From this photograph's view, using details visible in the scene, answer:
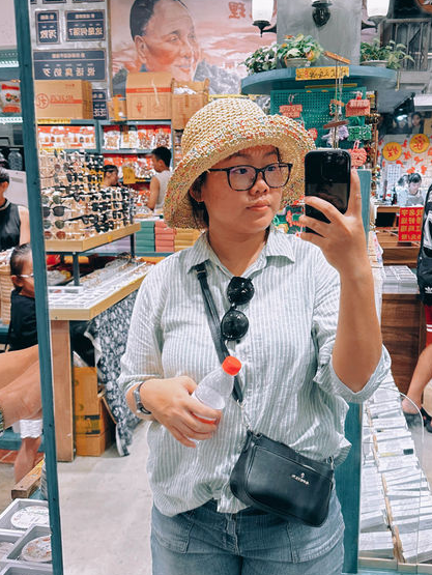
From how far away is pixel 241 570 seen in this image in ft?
3.85

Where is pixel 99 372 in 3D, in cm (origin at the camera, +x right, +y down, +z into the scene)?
(-23, 17, 121)

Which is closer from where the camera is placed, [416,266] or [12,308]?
[416,266]

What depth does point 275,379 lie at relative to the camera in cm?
104

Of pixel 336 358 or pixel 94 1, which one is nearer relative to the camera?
pixel 336 358

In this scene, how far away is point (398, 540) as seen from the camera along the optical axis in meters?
1.33

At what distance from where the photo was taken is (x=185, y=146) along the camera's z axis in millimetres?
1067

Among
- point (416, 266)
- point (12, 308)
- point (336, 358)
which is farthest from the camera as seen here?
point (12, 308)

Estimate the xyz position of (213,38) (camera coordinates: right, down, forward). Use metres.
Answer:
(0.00, -0.53, 1.32)

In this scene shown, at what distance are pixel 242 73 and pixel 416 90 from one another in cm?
54

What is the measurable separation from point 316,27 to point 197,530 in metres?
0.99

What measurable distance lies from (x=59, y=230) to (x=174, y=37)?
0.97 m

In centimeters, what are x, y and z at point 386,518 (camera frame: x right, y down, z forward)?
(40, 54, 140)

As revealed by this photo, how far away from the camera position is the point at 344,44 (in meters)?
1.24

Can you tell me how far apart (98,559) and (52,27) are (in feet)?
3.22

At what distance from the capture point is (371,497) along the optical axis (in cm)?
146

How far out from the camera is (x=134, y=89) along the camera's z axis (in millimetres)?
3062

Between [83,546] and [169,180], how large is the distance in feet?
2.35

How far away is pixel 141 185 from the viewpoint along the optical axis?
1.32 m

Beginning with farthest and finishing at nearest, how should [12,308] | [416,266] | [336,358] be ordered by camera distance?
[12,308], [416,266], [336,358]

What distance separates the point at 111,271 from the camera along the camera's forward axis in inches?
49.3

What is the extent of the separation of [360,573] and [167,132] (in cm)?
115

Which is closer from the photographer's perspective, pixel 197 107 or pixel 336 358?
pixel 336 358
